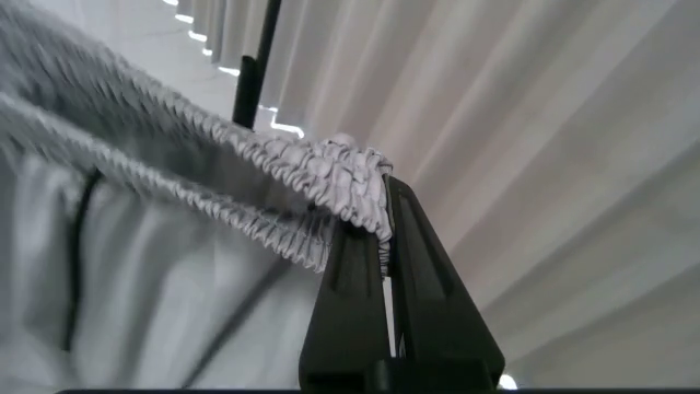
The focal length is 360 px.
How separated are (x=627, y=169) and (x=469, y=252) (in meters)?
0.496

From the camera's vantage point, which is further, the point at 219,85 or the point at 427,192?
the point at 219,85

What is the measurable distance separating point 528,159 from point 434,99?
0.344 meters

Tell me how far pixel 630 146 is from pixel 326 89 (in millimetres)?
1035

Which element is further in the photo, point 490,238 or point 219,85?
point 219,85

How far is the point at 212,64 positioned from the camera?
75.85 inches

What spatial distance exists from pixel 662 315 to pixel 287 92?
1513 mm

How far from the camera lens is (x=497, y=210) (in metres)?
1.054

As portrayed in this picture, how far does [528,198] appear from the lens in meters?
0.977

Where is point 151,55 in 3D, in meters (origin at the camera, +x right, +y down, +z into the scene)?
(-1.007, -0.728, 1.791)

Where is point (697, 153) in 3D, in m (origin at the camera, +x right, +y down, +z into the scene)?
(0.712, -0.089, 0.708)

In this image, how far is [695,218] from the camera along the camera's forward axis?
2.408ft

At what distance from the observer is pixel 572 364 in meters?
0.995

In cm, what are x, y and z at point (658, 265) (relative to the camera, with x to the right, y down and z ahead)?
(70.9, 15.5, 79.2)

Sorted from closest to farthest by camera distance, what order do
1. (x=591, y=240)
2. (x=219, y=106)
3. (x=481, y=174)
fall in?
1. (x=591, y=240)
2. (x=481, y=174)
3. (x=219, y=106)

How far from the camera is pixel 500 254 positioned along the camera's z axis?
1075mm

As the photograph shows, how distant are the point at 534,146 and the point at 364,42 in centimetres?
66.4

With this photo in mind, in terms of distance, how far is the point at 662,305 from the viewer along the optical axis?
2.658ft

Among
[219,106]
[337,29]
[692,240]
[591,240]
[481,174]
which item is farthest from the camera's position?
[219,106]

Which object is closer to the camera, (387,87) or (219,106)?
(387,87)

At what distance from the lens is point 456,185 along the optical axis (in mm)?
1144

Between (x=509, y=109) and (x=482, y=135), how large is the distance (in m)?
0.102

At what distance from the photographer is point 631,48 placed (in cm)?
74.4
